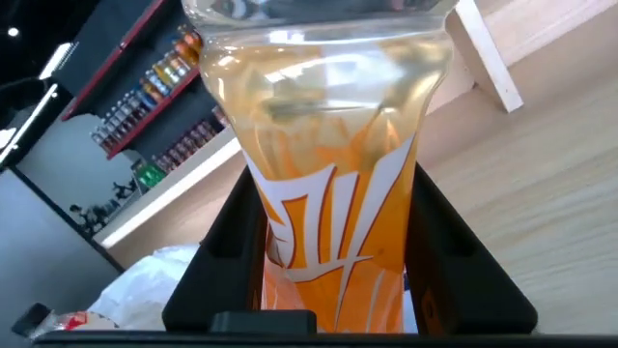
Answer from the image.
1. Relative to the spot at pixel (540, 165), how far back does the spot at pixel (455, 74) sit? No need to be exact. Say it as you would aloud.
One hundred sixty millimetres
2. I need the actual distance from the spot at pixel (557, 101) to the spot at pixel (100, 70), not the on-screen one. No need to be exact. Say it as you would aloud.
One thousand nine hundred eighty-two millimetres
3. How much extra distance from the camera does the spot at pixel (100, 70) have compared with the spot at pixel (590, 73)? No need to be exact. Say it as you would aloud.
One thousand three hundred forty-six millimetres
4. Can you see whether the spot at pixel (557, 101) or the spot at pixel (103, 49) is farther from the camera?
The spot at pixel (103, 49)
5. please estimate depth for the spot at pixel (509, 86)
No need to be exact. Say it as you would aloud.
Three hundred sixty-three millimetres
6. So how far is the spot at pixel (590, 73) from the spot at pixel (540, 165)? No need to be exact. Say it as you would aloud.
One hundred thirty-five millimetres
